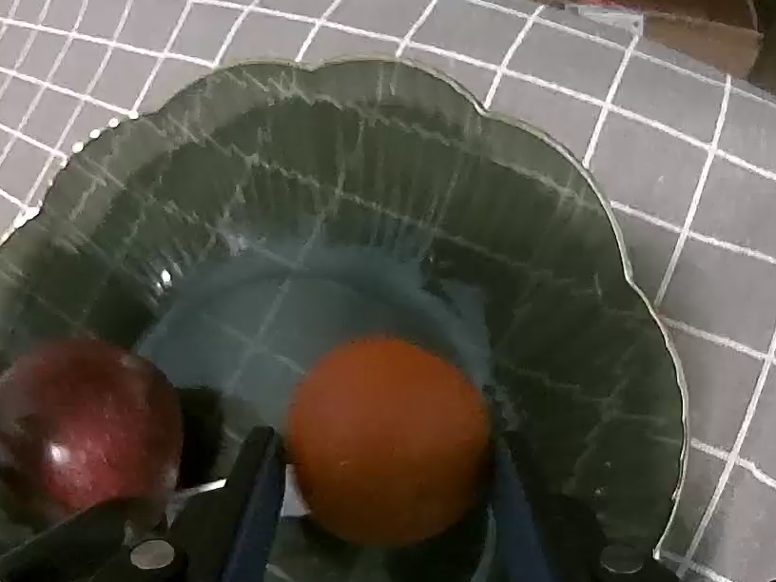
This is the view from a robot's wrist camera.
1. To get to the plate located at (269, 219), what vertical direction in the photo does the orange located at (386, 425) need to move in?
up
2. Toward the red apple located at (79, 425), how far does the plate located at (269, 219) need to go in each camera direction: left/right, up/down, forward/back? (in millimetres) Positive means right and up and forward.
[-45, -65, -58]
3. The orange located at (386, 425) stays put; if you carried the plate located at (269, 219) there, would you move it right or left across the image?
right
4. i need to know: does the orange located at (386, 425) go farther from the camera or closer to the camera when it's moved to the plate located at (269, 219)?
farther
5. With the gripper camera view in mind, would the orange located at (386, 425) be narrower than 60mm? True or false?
True
